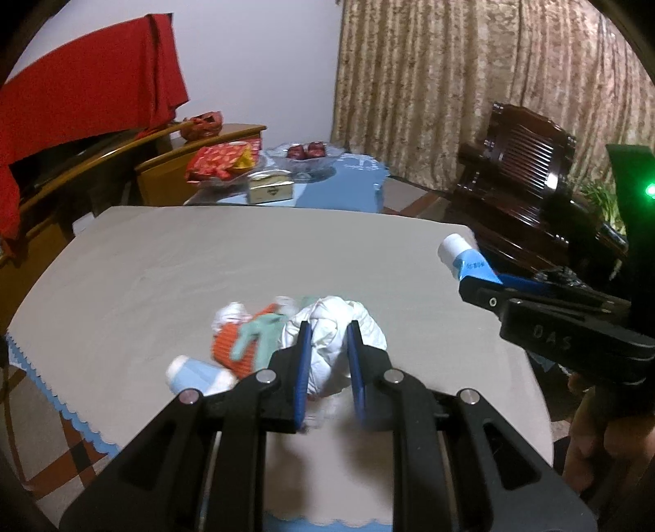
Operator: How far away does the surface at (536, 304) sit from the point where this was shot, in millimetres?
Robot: I'd estimate 82 mm.
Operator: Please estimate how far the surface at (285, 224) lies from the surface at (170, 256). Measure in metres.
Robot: ~0.274 m
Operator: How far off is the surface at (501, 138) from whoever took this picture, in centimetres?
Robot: Somewhere near 132.2 cm.
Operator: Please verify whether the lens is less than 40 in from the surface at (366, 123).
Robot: Nope
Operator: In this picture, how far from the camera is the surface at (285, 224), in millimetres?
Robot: Around 563 mm.
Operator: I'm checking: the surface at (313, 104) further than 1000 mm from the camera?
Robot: Yep
